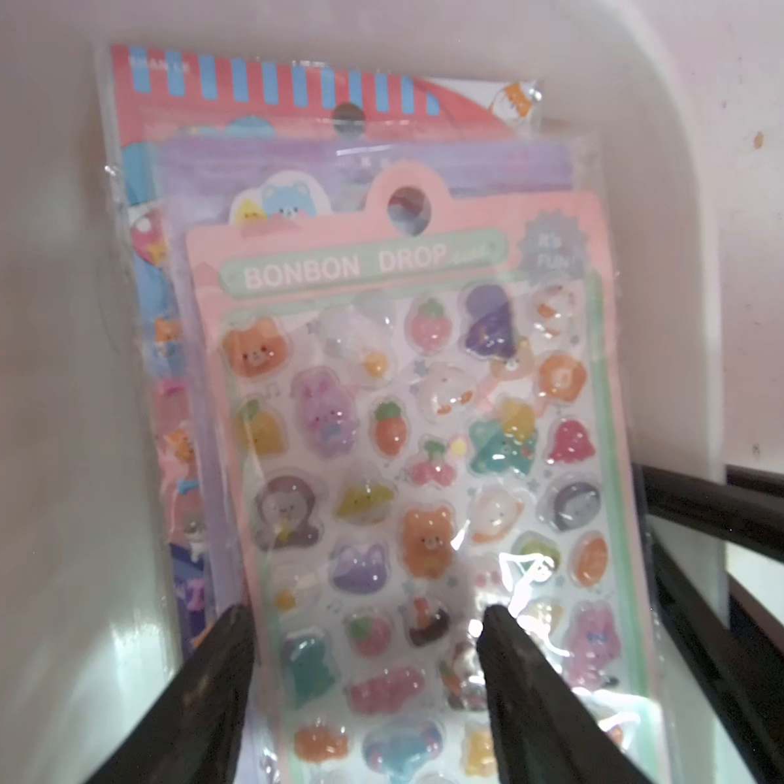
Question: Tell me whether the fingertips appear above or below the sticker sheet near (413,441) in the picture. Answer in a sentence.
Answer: The fingertips appear below the sticker sheet near (413,441) in the picture.

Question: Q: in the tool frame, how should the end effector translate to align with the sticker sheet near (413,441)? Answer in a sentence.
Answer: In the plane at right angles to the fingers, the tool must move to align with the sticker sheet near (413,441) by 0.012 m to the right and 0.030 m up.

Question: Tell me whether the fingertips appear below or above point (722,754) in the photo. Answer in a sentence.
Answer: The fingertips appear above point (722,754) in the photo.

